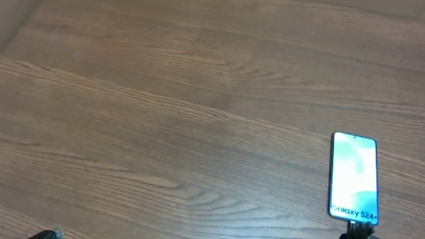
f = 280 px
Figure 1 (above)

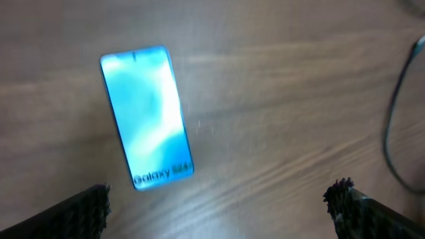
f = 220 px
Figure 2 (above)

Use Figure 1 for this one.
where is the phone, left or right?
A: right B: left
A
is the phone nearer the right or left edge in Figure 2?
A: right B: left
B
